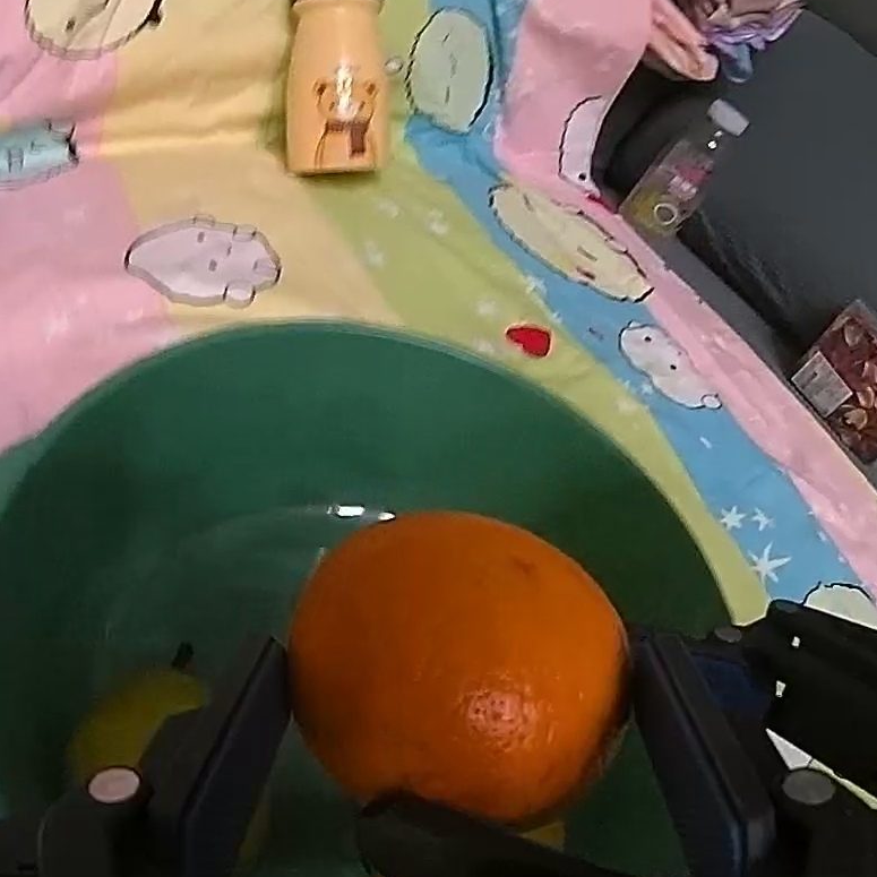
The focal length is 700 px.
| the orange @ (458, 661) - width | 5.7 cm |
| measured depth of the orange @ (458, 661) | 10.1 cm |
